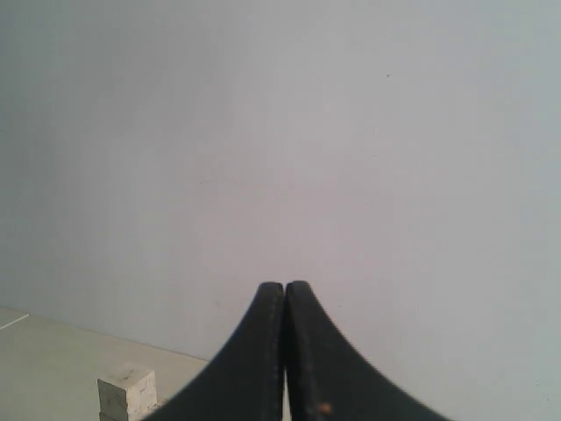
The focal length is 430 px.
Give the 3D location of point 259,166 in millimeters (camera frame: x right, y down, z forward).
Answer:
(-32, -47, 710)

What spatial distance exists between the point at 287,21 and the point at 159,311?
59.5cm

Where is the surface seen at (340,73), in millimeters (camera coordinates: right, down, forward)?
(89, -176, 628)

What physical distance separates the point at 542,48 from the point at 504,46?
4.2 centimetres

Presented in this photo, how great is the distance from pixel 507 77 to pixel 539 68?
35 millimetres

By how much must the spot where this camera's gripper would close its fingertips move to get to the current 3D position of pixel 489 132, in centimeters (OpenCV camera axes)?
(27.6, -11.6, 45.5)

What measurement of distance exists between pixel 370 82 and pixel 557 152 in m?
0.25

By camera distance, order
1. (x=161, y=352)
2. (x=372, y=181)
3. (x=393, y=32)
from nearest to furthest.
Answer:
(x=393, y=32) < (x=372, y=181) < (x=161, y=352)

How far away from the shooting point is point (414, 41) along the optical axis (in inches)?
22.98

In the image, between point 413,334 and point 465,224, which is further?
point 413,334

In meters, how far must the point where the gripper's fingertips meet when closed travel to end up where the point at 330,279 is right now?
0.60

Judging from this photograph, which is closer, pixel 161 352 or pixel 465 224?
pixel 465 224

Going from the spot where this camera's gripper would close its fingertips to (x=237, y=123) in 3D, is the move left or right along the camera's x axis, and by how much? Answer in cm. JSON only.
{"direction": "left", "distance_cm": 6.9}

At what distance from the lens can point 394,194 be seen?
639 millimetres

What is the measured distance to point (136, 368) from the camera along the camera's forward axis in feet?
1.49

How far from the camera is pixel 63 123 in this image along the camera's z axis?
83.9cm

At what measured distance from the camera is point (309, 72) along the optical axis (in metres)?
0.64

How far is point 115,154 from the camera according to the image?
0.81m

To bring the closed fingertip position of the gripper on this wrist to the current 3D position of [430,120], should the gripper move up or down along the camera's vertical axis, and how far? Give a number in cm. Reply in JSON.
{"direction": "up", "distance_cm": 13.6}

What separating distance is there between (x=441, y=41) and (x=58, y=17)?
0.65 m

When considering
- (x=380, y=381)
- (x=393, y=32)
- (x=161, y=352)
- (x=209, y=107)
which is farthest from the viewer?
(x=161, y=352)

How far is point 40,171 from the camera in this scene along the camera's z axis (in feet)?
2.93

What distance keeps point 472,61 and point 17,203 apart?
0.92 meters

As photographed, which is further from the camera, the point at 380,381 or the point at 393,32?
the point at 393,32

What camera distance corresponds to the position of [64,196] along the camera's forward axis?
2.910 ft

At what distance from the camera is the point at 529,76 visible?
0.55 metres

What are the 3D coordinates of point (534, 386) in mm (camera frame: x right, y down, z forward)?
(363, 273, 620)
